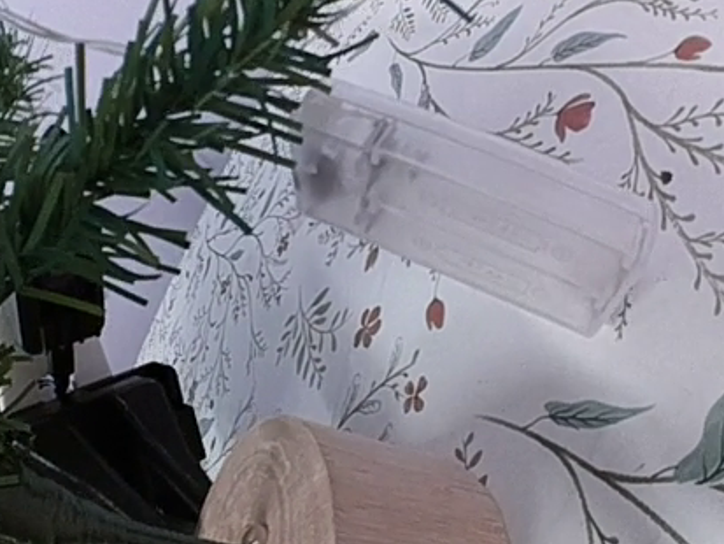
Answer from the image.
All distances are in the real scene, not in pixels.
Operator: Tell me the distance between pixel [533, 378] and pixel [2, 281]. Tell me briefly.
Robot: 120 millimeters
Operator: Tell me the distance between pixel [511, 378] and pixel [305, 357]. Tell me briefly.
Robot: 125 millimeters
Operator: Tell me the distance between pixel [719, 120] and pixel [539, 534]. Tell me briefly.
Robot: 104 millimeters
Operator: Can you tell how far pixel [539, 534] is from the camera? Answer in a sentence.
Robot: Pixel [539, 534] sits about 121 millimeters away.
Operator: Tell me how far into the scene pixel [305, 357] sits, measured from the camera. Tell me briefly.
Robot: Depth: 256 millimeters.
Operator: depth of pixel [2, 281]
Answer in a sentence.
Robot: I'd say 97 millimeters.
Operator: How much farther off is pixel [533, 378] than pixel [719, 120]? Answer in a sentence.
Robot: My estimate is 23 millimeters.
